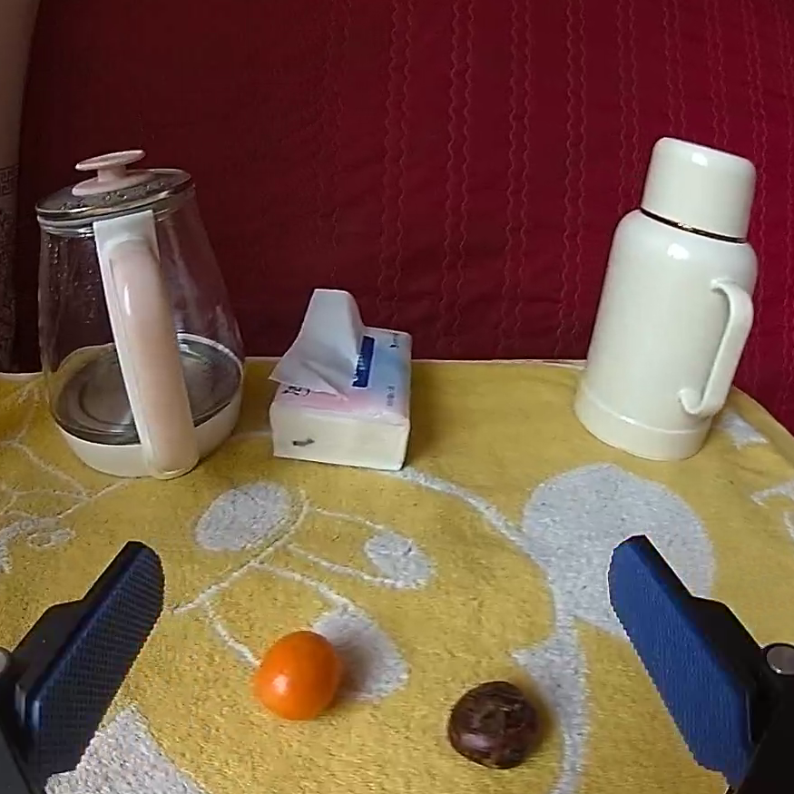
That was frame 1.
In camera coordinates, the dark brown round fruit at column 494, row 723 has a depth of 7.8 in.
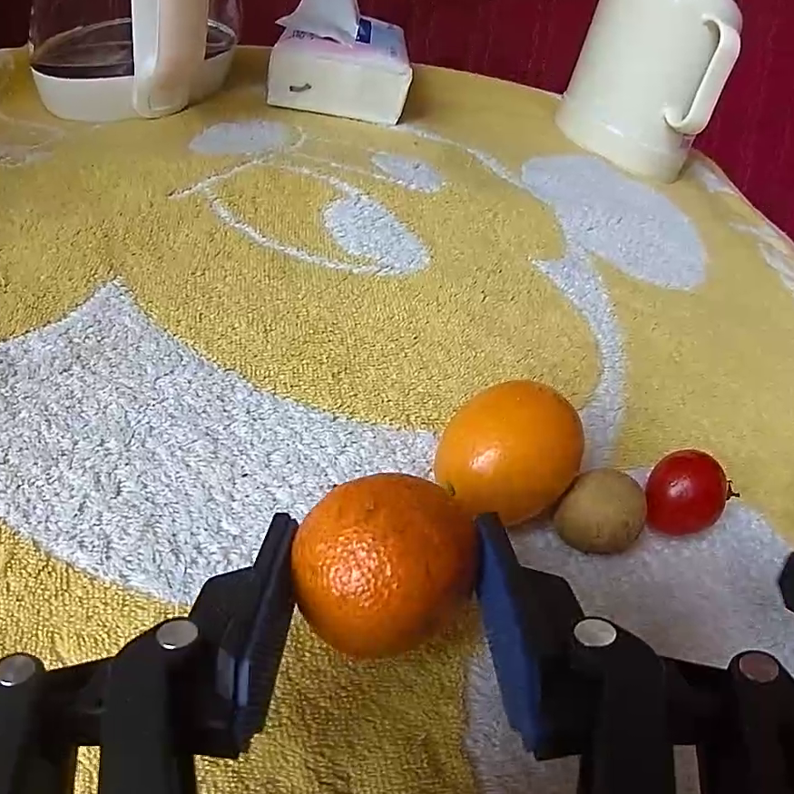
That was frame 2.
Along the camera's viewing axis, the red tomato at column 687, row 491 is 6.0 in out.
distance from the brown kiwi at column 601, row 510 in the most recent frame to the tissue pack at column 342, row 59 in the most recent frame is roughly 12.2 in
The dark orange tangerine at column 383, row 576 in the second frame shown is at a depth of 3.7 in.
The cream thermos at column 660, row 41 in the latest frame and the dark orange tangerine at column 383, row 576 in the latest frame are 17.0 in apart.
